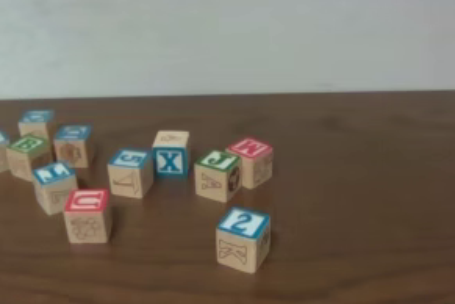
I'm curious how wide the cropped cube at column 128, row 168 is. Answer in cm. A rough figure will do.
4 centimeters.
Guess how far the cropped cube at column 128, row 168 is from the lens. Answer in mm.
425 millimeters.
